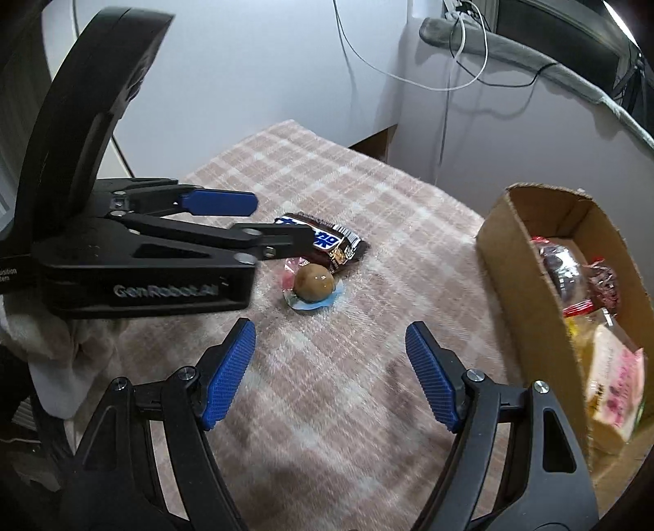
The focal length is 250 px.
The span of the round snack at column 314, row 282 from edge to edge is 1.0 inches.
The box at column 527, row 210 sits 6.5 inches from the camera.
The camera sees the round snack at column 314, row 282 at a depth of 6.4 inches.
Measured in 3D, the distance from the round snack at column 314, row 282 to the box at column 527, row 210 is 7.5 inches.
